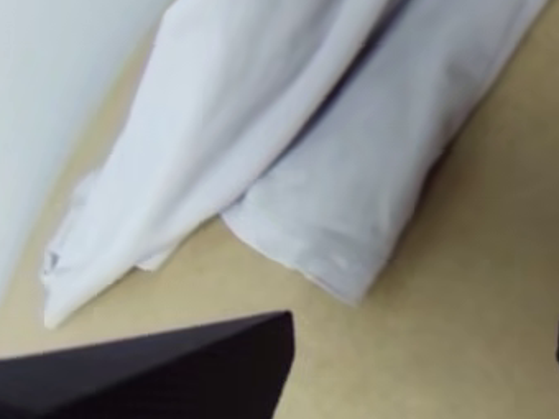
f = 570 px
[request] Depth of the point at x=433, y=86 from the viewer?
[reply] around 205 mm
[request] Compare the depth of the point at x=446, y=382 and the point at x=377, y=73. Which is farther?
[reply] the point at x=377, y=73
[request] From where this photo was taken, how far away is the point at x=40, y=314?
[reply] around 411 mm
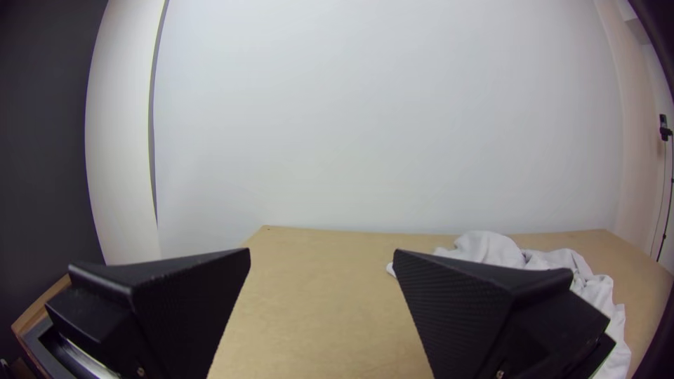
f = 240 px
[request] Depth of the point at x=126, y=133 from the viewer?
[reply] around 635 mm
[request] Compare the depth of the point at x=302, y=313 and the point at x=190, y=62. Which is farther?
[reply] the point at x=190, y=62
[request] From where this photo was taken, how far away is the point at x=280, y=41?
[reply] around 510 mm
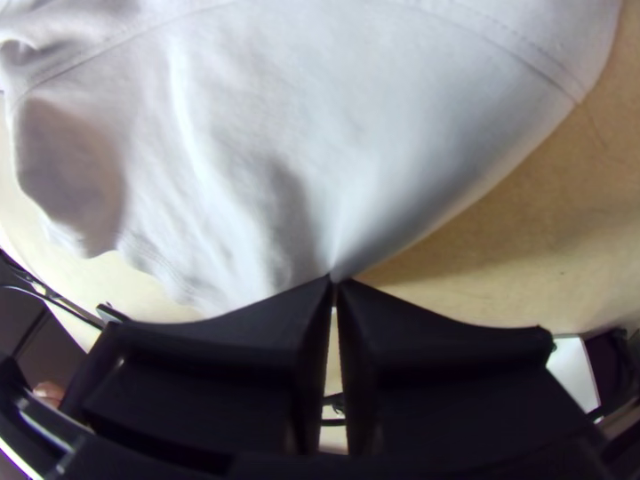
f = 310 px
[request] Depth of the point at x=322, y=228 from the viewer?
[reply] around 101 mm
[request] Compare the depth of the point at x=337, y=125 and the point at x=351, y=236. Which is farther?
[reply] the point at x=351, y=236
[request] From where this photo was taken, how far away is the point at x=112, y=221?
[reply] around 120 mm
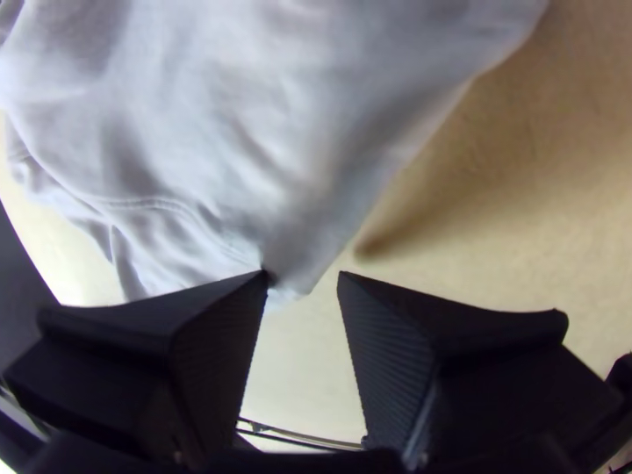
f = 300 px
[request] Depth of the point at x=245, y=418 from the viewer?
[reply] around 325 mm
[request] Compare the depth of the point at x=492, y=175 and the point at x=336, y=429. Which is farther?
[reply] the point at x=336, y=429
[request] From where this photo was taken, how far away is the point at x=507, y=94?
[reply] around 67 mm
